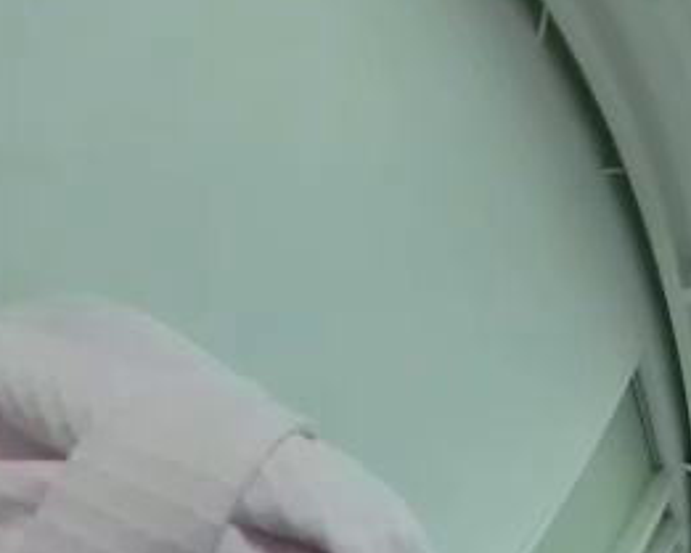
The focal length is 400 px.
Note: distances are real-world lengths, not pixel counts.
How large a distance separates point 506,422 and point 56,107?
145.2cm

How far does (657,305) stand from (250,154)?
2075 millimetres

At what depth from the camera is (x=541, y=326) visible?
1296 millimetres

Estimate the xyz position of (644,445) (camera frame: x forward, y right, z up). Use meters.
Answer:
(2.190, 2.107, -1.056)

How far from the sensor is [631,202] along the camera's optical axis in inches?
65.30

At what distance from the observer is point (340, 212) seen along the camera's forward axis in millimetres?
967

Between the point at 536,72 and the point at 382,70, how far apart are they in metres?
0.681

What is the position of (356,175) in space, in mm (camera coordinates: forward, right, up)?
(994, 25, 244)

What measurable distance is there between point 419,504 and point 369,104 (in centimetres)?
110.1

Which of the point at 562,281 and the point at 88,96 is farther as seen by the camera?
the point at 562,281

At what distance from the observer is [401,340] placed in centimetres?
102.3

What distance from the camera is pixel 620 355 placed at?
1583mm

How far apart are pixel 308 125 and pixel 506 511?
137.5 centimetres

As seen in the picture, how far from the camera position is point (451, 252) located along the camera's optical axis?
1117 mm

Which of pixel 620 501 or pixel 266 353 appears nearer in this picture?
pixel 266 353

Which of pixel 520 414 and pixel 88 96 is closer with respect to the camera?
pixel 88 96

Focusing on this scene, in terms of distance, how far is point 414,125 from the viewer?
3.562 ft

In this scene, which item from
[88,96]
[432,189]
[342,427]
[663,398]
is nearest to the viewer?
[88,96]

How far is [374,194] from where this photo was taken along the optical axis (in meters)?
1.013

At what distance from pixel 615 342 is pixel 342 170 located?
56.04 inches

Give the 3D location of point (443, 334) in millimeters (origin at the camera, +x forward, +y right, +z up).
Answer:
(1088, 273, -156)

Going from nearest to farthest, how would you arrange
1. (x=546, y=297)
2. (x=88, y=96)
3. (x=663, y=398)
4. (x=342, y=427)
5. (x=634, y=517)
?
(x=88, y=96)
(x=342, y=427)
(x=546, y=297)
(x=663, y=398)
(x=634, y=517)

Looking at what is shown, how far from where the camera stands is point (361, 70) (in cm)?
102.2
